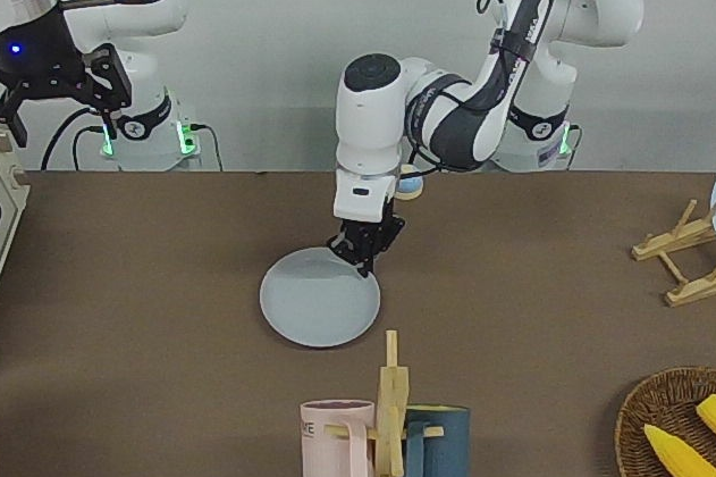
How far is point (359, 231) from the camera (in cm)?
101.7
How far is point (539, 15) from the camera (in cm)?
83.7
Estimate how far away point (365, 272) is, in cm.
109.4
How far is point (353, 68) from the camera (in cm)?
84.7
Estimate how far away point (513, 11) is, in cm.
82.6
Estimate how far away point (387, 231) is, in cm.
106.9
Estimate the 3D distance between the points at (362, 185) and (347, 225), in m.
0.098
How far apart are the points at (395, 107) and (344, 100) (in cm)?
6.3
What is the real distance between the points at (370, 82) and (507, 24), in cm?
17.8
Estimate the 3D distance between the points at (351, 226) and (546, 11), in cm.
37.4
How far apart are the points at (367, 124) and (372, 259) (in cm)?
27.7
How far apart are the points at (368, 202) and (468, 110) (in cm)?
17.0
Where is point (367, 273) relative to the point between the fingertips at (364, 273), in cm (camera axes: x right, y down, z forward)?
0.3, 0.0, -0.5
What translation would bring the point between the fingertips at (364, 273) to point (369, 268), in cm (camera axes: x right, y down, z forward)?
0.7, -0.6, -1.9
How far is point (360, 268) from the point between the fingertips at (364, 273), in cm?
2.7
